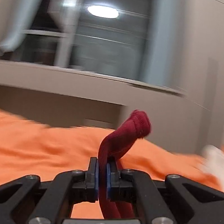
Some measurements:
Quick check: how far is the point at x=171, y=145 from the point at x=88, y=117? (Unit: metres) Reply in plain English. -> Approximately 0.77m.
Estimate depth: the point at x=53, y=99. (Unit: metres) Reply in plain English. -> Close to 1.80m.
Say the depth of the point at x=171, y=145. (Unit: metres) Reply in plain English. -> It's 1.76m away.
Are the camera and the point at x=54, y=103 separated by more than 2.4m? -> No
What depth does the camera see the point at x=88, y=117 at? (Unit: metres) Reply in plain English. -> Somewhere near 1.83m.
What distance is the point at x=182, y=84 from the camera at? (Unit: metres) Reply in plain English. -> I'd say 1.78m.
